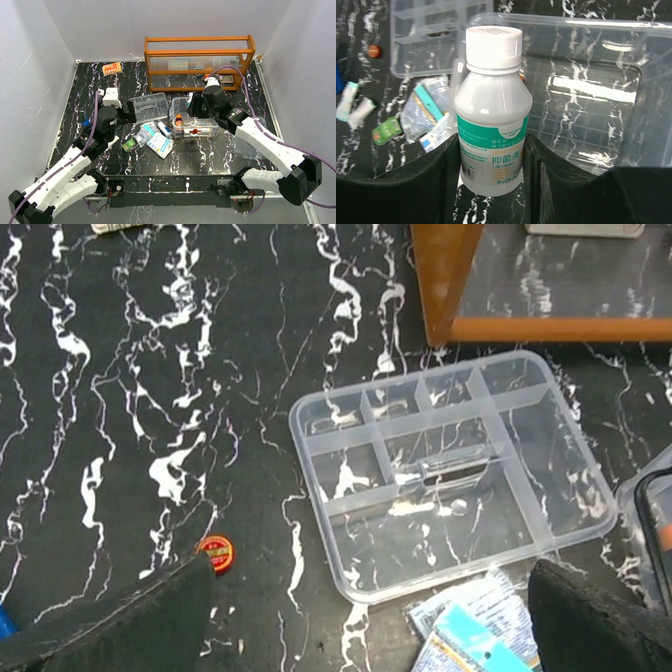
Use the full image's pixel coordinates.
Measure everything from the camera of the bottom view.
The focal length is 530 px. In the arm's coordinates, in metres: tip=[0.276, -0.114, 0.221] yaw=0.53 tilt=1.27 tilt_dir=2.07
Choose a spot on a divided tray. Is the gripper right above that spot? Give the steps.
Divided tray: at (446, 467)
Going straight down, the gripper lands at: (338, 661)
Error right in the picture ≈ 0.075 m
Error up in the picture ≈ 0.139 m
Picture right, in the arm's axes = (cos(yaw), sin(yaw)) = (cos(0.53), sin(0.53)) = (0.863, 0.506)
Picture up, in the arm's axes = (-sin(yaw), cos(yaw)) = (-0.506, 0.863)
Move = error right × picture right + error up × picture up = 0.075 × (0.863, 0.506) + 0.139 × (-0.506, 0.863) = (-0.006, 0.158) m
New position = tip + move = (0.276, -0.114) + (-0.006, 0.158) = (0.270, 0.044) m
Length of the move = √((-0.006)² + 0.158²) = 0.158 m
Lined up (within 0.02 m)? 0.158 ≥ 0.02, so no
